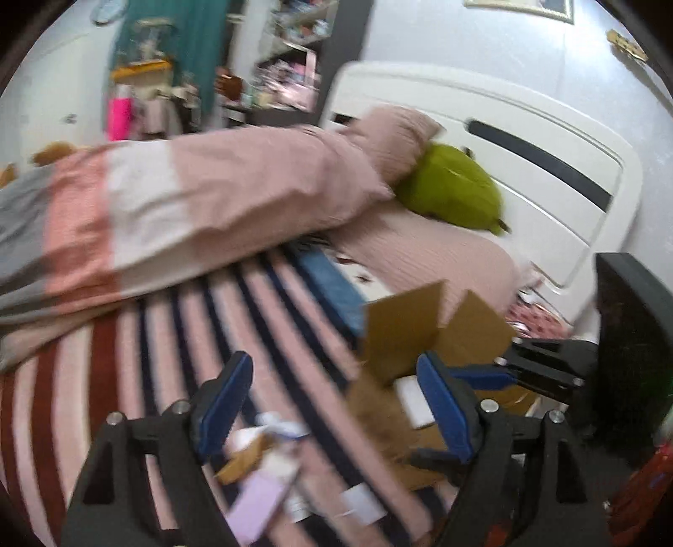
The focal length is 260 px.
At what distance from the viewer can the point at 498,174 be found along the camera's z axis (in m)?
0.624

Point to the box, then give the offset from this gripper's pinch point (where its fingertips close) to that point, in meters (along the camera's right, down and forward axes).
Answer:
[403, 328], offset (0.078, 0.015, 0.154)

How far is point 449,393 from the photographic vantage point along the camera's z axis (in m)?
0.085

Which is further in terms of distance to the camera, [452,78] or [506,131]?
[452,78]

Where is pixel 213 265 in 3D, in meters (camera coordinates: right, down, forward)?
(-0.232, -0.037, 0.456)

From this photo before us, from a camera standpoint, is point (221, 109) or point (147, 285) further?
point (221, 109)

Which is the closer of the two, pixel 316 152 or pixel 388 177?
pixel 316 152

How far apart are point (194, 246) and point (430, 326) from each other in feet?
1.340

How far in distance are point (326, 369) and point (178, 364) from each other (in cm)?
22.7

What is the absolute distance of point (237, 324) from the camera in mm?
411

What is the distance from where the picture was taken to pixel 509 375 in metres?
0.142

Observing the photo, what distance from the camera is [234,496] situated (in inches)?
8.07

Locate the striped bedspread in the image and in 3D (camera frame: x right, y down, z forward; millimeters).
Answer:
(126, 378), at (-312, 141, 273)

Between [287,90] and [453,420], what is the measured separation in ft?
5.690

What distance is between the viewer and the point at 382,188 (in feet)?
1.665

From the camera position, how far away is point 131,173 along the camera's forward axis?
36.4cm

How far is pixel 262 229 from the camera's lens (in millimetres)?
483

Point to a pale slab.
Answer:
(414, 399)

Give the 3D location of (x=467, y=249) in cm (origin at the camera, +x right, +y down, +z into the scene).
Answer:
(30.4, -8.1, 53.4)

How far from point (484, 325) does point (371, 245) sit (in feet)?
1.135
